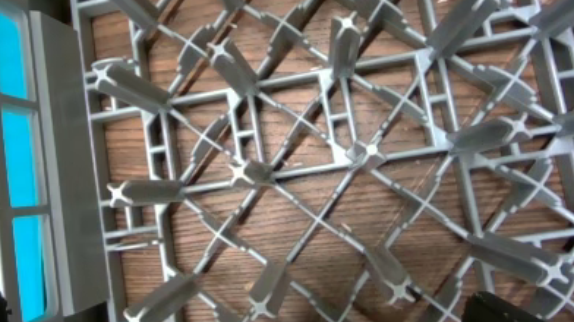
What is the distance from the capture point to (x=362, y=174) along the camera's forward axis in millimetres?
271

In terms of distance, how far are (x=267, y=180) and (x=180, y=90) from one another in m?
0.078

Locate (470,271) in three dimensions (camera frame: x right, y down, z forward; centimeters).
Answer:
(9.4, 5.7, 26.0)

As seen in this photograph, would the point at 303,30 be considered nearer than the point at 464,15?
No

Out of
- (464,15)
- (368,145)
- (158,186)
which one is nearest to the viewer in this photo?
(464,15)

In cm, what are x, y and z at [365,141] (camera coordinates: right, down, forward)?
(4.2, -1.1, 26.8)

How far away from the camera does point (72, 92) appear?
26.0 cm

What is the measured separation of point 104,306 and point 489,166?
0.222m

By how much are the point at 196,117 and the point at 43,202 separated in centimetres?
9.8

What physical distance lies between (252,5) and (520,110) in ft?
0.518

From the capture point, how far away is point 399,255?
26.7cm

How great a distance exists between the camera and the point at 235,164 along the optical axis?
26.5 cm

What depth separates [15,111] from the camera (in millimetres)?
218

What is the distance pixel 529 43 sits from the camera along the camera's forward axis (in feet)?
0.853

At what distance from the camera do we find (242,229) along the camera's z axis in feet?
0.906

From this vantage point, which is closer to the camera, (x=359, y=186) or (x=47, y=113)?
(x=47, y=113)

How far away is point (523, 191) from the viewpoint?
253 millimetres

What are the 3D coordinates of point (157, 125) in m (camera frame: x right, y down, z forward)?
(-0.078, -0.022, 0.279)

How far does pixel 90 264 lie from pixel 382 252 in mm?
153

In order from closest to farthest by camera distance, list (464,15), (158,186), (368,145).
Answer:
(464,15), (158,186), (368,145)

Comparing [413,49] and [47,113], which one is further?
[413,49]

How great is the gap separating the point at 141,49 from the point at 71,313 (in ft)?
0.507

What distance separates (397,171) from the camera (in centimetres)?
26.7
